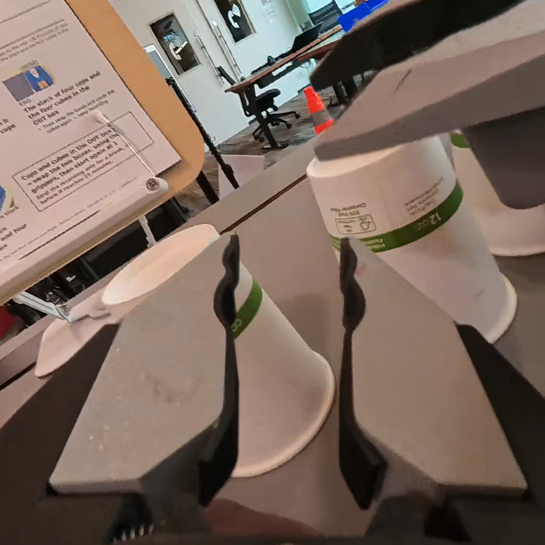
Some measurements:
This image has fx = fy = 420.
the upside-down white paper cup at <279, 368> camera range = 8 inches
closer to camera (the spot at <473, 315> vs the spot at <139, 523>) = The spot at <139, 523>
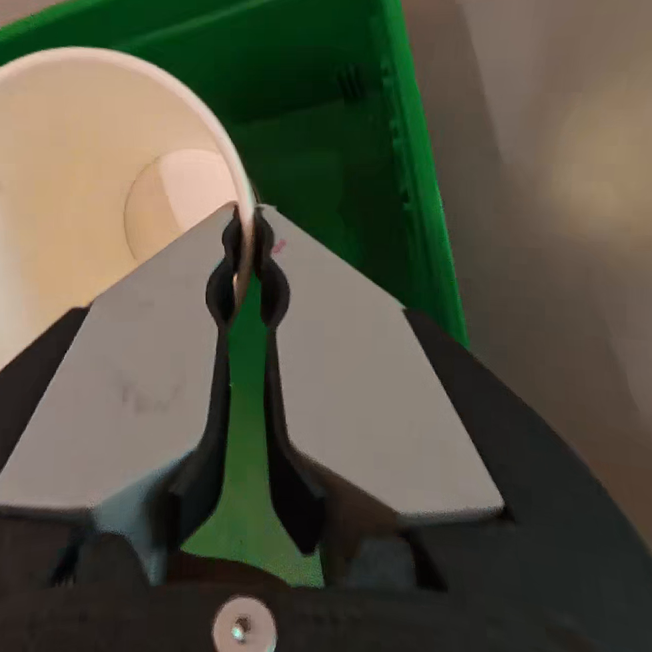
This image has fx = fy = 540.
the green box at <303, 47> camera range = 9 inches
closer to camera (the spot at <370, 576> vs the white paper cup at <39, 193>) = The spot at <370, 576>
